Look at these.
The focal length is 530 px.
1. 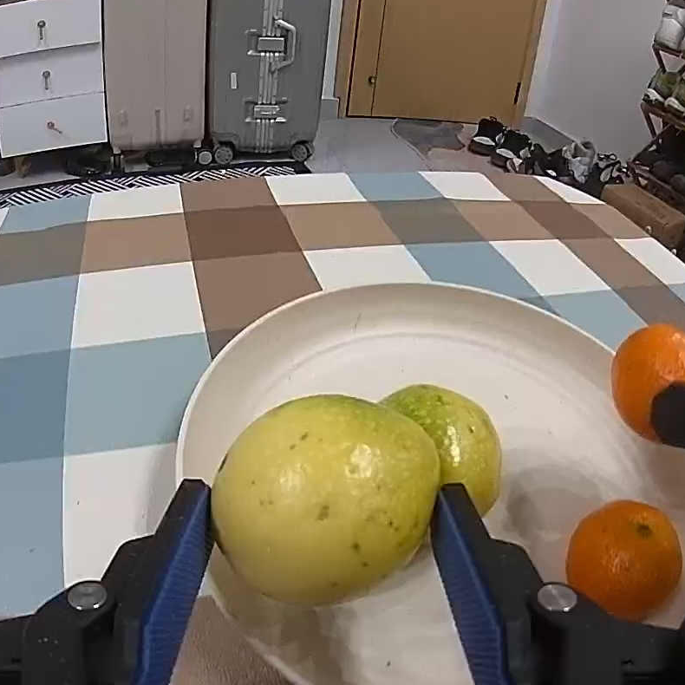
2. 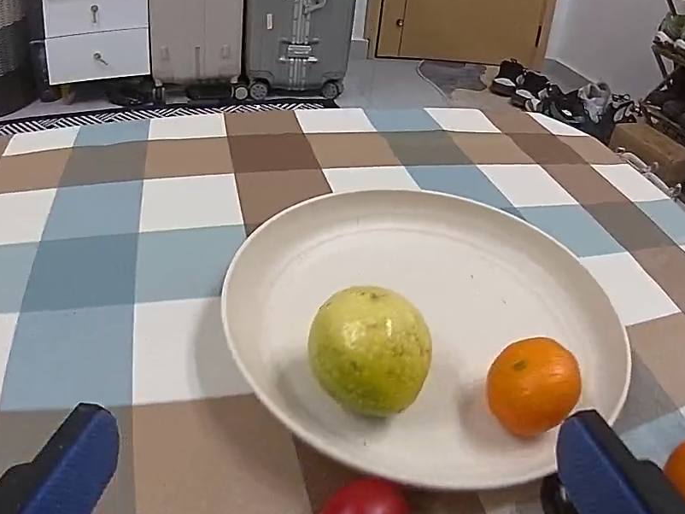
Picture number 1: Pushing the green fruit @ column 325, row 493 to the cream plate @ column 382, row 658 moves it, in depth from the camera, farther
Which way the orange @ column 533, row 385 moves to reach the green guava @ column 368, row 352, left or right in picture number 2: left.
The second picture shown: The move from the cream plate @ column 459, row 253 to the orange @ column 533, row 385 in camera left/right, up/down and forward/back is 0.3 inches right, 2.5 inches down and 4.9 inches back.
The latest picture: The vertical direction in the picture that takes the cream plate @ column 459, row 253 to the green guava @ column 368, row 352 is down.
